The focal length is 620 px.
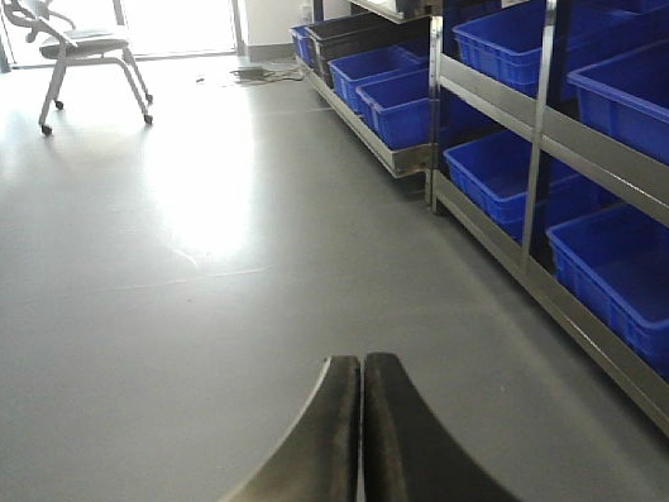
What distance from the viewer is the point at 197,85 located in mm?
4113

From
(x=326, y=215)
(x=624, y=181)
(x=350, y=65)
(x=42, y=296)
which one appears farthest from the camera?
(x=350, y=65)

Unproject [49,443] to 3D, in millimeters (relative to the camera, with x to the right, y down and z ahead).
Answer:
(-624, 423, 1415)

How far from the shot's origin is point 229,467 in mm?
1322

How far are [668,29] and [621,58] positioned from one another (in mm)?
298

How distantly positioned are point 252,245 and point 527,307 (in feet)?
3.132

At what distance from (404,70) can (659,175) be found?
5.493 feet

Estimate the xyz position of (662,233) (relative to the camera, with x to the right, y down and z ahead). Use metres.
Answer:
(0.828, -0.045, 1.566)

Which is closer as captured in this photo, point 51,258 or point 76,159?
point 51,258

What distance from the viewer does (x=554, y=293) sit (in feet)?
5.090

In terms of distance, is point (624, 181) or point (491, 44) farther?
point (491, 44)

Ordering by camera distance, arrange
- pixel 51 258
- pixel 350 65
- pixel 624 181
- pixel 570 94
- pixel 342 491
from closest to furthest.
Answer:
1. pixel 342 491
2. pixel 624 181
3. pixel 570 94
4. pixel 51 258
5. pixel 350 65

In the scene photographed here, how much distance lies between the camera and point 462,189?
2054 mm

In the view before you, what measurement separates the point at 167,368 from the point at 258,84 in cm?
285.0

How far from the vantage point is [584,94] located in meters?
1.279

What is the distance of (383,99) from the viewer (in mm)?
2550

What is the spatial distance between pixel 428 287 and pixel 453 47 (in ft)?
2.597

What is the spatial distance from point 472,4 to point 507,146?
18.93 inches

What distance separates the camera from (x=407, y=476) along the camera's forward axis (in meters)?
0.076

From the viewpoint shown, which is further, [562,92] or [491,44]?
[491,44]

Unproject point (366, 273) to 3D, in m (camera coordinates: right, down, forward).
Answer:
(0.100, 0.073, 1.984)

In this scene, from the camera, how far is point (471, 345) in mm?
1632

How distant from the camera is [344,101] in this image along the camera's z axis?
112.89 inches
